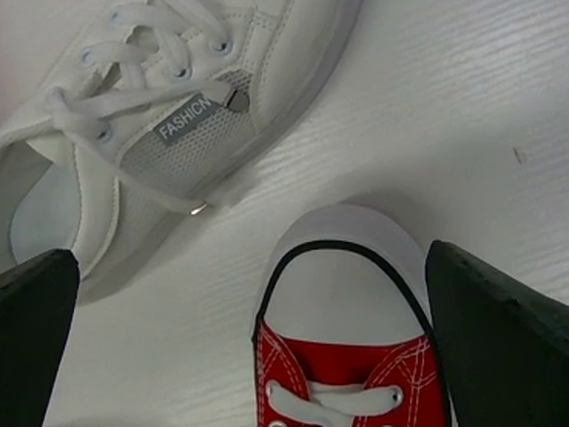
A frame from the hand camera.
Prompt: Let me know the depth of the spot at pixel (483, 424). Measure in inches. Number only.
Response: 4.4

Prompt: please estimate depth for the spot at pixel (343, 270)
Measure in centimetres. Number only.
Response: 24.1

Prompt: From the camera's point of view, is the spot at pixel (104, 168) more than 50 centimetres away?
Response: No.

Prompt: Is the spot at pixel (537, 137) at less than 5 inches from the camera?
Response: No.

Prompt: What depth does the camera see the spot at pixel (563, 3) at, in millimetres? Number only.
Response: 244

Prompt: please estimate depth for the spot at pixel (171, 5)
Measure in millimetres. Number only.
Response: 227

